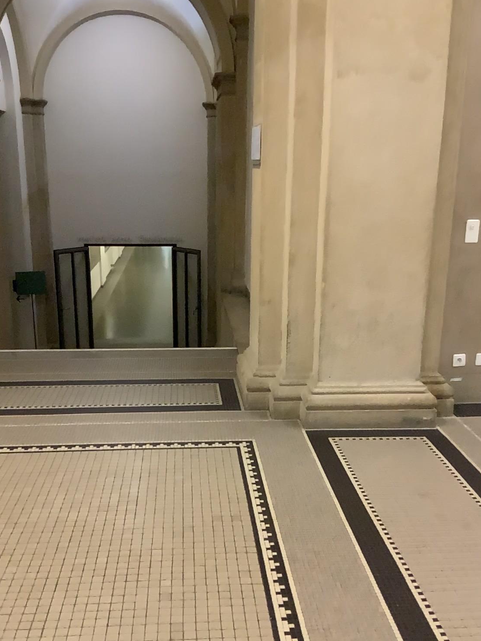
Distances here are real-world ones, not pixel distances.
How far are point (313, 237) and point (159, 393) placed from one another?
1.56m

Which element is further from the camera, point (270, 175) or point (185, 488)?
point (270, 175)

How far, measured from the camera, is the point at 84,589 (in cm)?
259

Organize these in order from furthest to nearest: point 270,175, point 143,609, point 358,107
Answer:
point 270,175 → point 358,107 → point 143,609

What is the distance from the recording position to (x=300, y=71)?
417 centimetres

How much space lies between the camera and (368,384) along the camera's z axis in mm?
4313

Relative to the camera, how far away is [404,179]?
4088mm

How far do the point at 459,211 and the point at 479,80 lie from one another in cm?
78

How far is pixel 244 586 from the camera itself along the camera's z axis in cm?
263

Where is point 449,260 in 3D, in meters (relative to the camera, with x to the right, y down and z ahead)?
(1.33, -0.38, 4.46)

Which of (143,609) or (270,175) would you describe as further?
(270,175)

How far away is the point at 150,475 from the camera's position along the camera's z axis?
360 centimetres

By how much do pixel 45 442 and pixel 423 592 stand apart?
232 cm

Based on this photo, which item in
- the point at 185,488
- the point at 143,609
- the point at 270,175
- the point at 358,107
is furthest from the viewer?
the point at 270,175

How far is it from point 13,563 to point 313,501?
140 cm

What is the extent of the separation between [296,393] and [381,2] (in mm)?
2287

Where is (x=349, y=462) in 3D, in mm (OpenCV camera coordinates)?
(592, 775, 3769)

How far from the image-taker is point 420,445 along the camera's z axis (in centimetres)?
400

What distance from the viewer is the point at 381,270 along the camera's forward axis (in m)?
4.18

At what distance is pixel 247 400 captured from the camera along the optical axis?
15.6 ft

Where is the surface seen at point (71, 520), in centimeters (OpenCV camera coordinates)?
(-77, 91, 310)

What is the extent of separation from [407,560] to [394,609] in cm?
35
